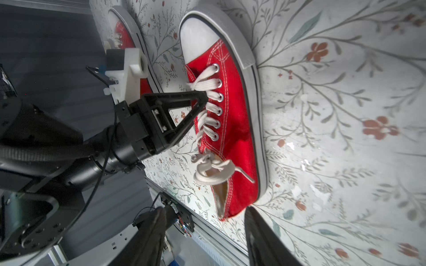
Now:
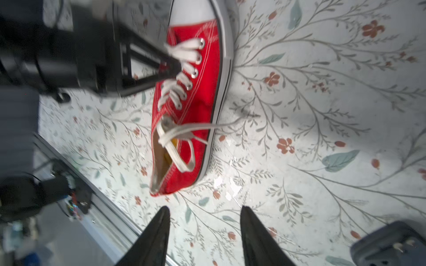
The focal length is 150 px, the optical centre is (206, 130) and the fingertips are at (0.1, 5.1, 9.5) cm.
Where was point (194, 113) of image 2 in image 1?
[233, 134]
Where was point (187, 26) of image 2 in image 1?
[198, 58]
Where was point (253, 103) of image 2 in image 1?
[304, 92]
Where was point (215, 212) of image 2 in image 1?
[308, 226]
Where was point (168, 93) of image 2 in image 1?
[202, 128]
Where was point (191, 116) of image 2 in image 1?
[231, 138]
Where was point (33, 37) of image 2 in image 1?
[107, 137]
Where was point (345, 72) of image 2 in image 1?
out of view
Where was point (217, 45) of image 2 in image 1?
[231, 61]
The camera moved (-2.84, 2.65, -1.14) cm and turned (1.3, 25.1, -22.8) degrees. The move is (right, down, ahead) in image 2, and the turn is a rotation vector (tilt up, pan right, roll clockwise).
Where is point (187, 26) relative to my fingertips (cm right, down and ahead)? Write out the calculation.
Same point in image 1: (198, 58)
Lens distortion: small, but non-square pixels can throw off triangulation
Depth ≈ 17.9 cm
Right of the camera ≈ -2.2 cm
Down from the camera ≈ -11.6 cm
From the fingertips = (right, down, depth) - fingertips = (-2.2, -11.6, 17.9) - (0.1, 5.1, 9.5) = (-2.3, -16.7, 8.4) cm
Would closing now pinch that exact spot? no
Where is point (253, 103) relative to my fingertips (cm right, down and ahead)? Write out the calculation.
Same point in image 1: (304, 92)
Lens distortion: small
With the camera's turn undone = (304, 92) rotated by (-1.3, -25.1, 22.8) degrees = (233, 124)
Parallax in y = 124 - 103 = 21 px
Pixels from centre = 124 - 130 = -6 px
Depth = (focal length × move down - pixels from centre × move ahead) / parallax = (150 × 2.65 - (-6) × (-1.14)) / 21 = (397.5 - 6.84) / 21 = 390.66 / 21 = 18.6 cm
Right of the camera ≈ 5.9 cm
Down from the camera ≈ -3.1 cm
From the fingertips = (right, down, depth) - fingertips = (5.9, -3.1, 18.6) - (0.1, 5.1, 9.5) = (5.8, -8.2, 9.1) cm
Would closing now pinch that exact spot? no
